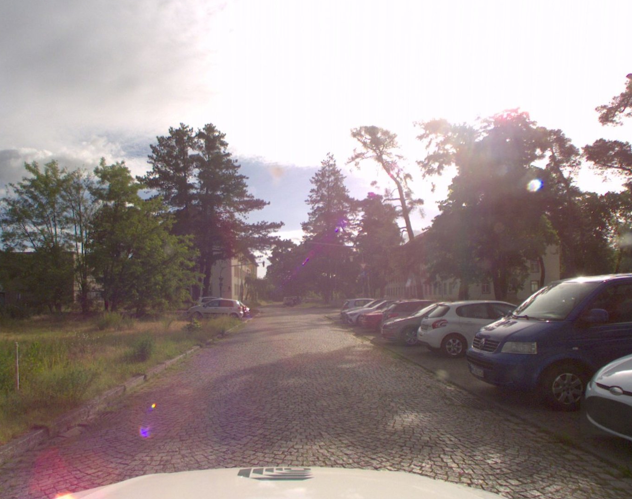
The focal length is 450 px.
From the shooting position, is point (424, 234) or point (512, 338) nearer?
point (512, 338)

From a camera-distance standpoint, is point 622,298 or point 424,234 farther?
point 424,234

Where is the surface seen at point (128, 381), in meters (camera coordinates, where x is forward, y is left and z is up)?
(7.74, 3.48, -2.40)

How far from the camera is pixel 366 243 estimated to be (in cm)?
6495

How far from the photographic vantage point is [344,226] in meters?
76.6

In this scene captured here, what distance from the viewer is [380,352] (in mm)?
13095

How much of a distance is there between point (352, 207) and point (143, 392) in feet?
219

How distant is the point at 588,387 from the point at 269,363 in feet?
21.1

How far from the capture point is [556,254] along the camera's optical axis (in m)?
81.8

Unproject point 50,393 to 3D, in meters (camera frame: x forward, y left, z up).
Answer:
(6.19, 4.03, -2.13)

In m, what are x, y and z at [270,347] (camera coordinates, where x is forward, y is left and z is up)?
(13.47, 1.44, -3.00)

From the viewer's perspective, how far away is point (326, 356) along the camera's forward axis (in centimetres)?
1158

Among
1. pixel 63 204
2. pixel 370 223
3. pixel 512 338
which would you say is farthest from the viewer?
pixel 370 223

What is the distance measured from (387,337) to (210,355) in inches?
239

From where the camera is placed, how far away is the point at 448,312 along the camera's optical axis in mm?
11935

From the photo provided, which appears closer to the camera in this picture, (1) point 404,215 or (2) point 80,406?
(2) point 80,406

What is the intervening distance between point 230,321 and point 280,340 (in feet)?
32.3

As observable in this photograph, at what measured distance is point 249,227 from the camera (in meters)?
51.3

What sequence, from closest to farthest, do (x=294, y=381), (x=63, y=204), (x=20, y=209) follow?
(x=294, y=381)
(x=63, y=204)
(x=20, y=209)

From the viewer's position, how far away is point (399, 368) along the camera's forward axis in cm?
1015

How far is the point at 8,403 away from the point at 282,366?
5.52m

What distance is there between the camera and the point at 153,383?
822 cm

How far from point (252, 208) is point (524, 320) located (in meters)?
45.1
